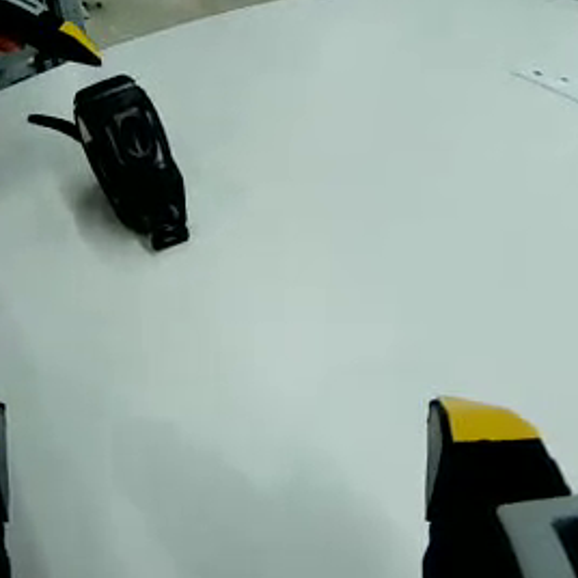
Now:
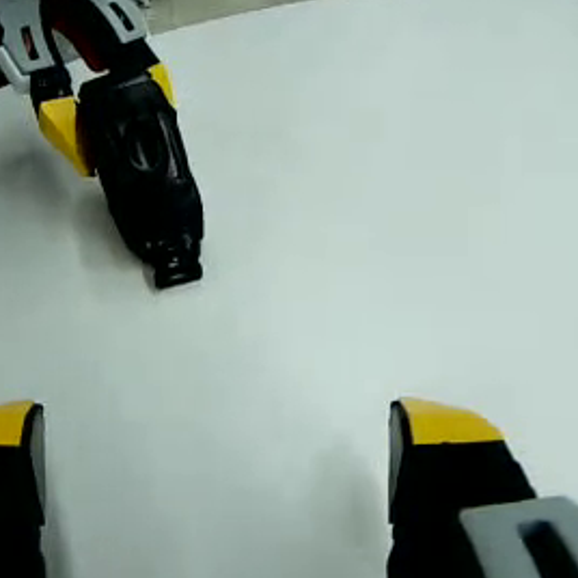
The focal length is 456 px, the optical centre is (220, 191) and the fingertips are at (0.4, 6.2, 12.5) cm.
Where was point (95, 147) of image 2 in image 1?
[95, 140]
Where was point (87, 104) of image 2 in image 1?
[83, 107]
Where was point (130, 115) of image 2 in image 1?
[123, 114]
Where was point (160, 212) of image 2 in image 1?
[151, 190]
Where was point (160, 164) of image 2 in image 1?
[151, 151]
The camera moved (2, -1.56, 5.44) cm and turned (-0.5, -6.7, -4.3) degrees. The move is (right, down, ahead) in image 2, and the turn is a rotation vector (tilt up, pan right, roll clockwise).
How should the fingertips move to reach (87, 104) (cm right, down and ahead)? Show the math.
Match in image 1: (83, 107)
Lens distortion: small
With the camera's turn undone = (83, 107) rotated by (0.5, 6.7, 4.3) degrees = (146, 97)
Disparity in x = 146 - 87 = 59 px
Pixels from centre = 146 - 220 = -74 px
Depth = (focal length * move right - pixels from centre * move ahead) / disparity = (456 * 2 - (-74) * 5.44) / 59 = (912 - (-402.56)) / 59 = 1314.56 / 59 = 22.3 cm
Right of the camera ~ -6.8 cm
Down from the camera ~ -4.5 cm
Offset = (right, down, depth) - fingertips = (-6.8, -4.5, 22.3) - (0.4, 6.2, 12.5) = (-7.2, -10.7, 9.8) cm
Between the fingers? no
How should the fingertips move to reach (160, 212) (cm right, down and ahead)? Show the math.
Match in image 1: (151, 190)
Lens distortion: small
With the camera's turn undone = (151, 190) rotated by (0.5, 6.7, 4.3) degrees = (205, 183)
Disparity in x = 205 - 160 = 45 px
Pixels from centre = 205 - 220 = -15 px
Depth = (focal length * move right - pixels from centre * move ahead) / disparity = (456 * 2 - (-15) * 5.44) / 45 = (912 - (-81.6)) / 45 = 993.6 / 45 = 22.1 cm
Right of the camera = (x - centre x) * depth / focal length = (160 - 220) * 22.1 / 456 = -2.9 cm
Down from the camera = (y - centre y) * depth / focal length = (212 - 191) * 22.1 / 456 = 1.0 cm
Offset = (right, down, depth) - fingertips = (-2.9, 1.0, 22.1) - (0.4, 6.2, 12.5) = (-3.3, -5.2, 9.6) cm
Between the fingers? no
